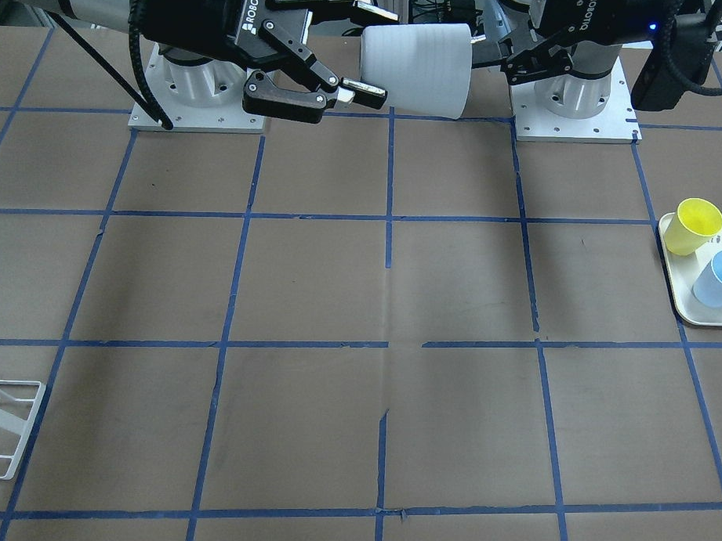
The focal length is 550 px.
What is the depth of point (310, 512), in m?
0.73
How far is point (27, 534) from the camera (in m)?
0.70
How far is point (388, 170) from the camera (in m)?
1.02
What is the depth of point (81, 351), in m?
0.82
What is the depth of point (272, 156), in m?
1.03
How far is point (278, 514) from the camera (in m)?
0.72
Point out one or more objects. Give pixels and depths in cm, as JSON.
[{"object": "white wire cup rack", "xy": [19, 408], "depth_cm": 77.4}, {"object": "yellow plastic cup", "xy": [694, 222], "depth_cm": 94.5}]
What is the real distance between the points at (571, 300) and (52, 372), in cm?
80.2
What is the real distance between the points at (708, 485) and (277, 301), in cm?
69.5
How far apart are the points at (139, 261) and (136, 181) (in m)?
0.18
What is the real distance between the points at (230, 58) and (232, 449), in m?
0.57
